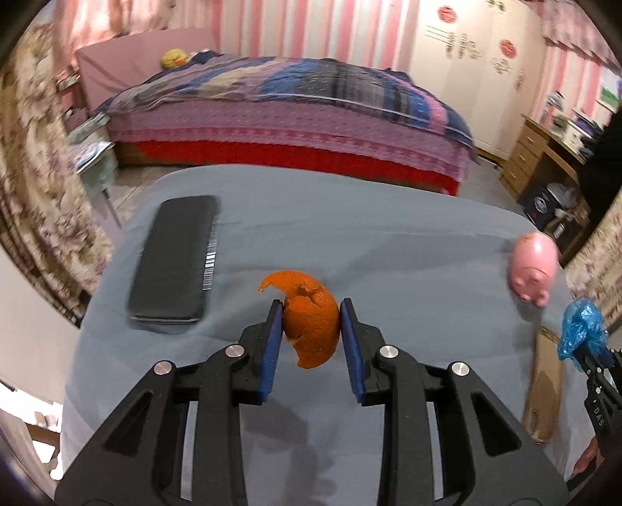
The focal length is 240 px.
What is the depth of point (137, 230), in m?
0.24
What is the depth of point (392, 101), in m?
0.86
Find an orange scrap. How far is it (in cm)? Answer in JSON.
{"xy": [311, 311], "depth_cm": 10.5}
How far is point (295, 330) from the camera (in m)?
0.10
